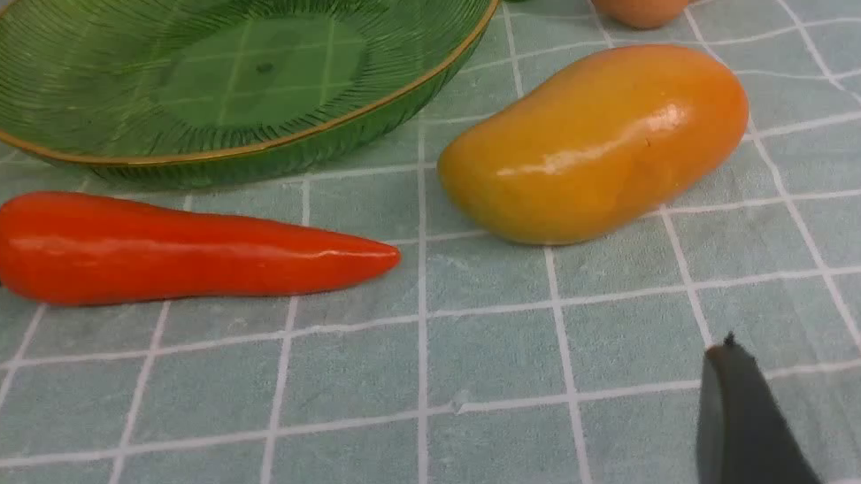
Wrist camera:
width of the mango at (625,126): 0.063 meters
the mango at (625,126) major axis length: 0.113 meters
